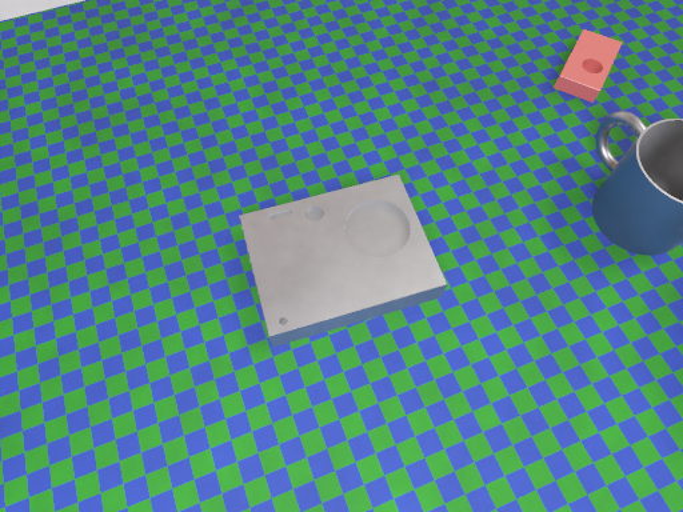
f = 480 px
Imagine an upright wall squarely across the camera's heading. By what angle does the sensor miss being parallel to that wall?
64°
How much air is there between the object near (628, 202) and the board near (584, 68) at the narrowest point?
0.071 metres
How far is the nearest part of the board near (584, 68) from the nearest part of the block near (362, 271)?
0.214 metres
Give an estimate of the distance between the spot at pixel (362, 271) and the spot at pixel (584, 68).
0.343 metres
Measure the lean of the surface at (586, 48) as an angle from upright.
90°
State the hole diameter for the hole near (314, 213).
0.015 metres
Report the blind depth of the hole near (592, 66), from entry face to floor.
0.011 metres
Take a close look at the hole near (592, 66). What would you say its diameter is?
0.021 metres
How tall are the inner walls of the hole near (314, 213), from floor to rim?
0.007 metres
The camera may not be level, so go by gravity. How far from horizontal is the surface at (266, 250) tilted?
0°
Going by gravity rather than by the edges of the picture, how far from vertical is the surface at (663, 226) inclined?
2°
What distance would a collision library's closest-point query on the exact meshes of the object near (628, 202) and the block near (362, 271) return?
0.157 metres
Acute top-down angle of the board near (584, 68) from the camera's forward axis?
31°
